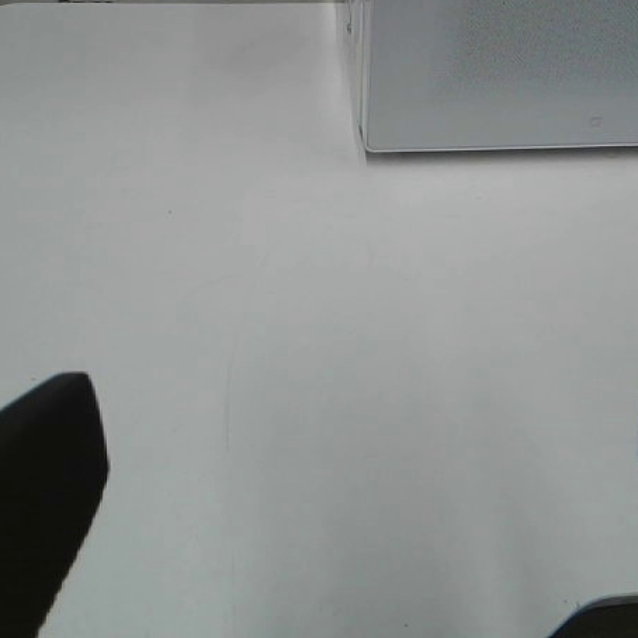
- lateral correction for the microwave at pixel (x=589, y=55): Right
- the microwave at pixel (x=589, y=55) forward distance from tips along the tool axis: 40 centimeters
